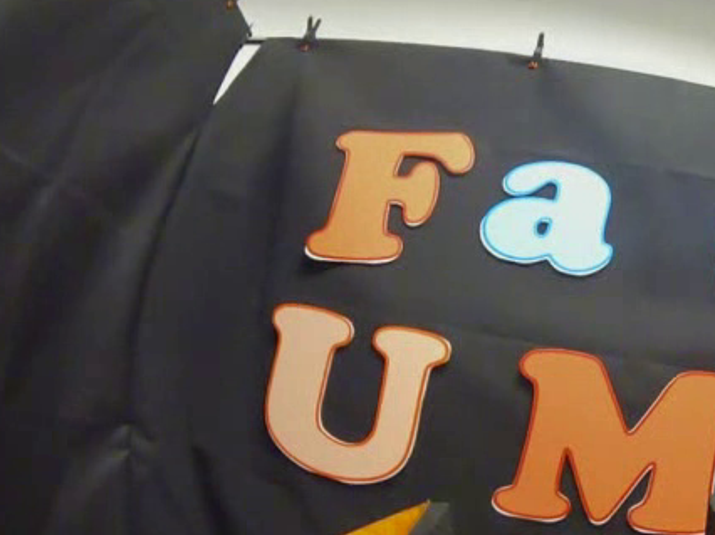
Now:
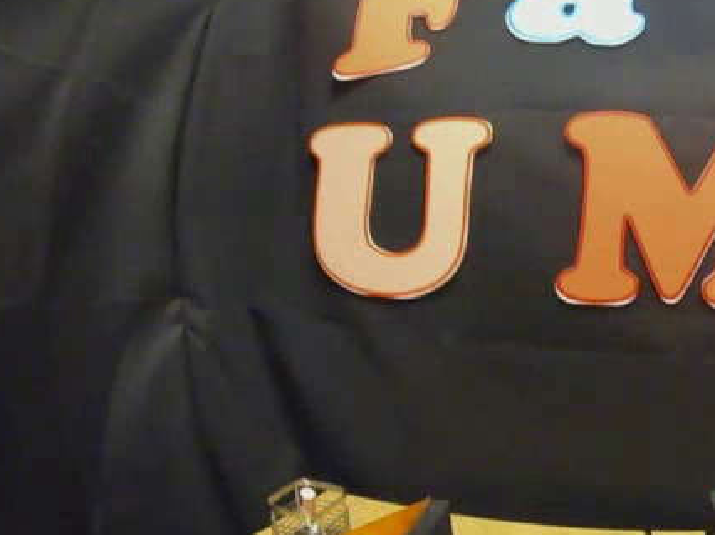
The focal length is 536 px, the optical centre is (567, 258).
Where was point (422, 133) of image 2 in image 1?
[383, 337]
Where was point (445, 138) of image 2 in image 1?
[405, 348]
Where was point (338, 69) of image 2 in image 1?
[311, 246]
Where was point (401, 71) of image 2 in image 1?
[373, 264]
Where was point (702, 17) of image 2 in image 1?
[669, 251]
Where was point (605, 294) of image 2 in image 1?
[537, 511]
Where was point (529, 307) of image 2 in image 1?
[465, 510]
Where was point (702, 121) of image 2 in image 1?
[650, 365]
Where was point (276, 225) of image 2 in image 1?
[229, 382]
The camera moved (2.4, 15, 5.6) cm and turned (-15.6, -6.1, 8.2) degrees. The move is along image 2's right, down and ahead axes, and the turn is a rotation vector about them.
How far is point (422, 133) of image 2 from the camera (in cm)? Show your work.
Same point in image 1: (383, 337)
Lens distortion: too large to triangulate
Depth by eye ≈ 74.0 cm
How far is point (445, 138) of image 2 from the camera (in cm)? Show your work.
Same point in image 1: (405, 348)
Lens distortion: too large to triangulate
Depth by eye ≈ 73.6 cm
